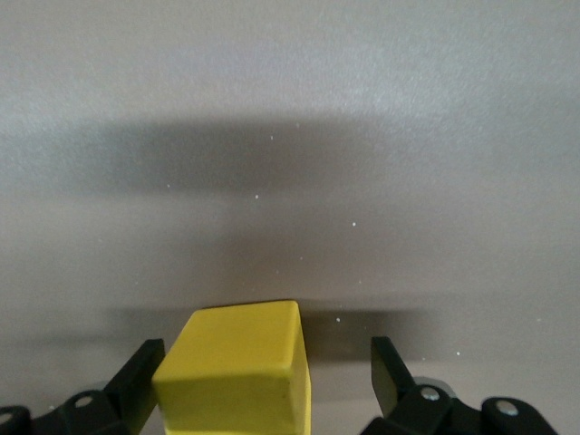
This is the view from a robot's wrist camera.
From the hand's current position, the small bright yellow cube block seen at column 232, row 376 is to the left.
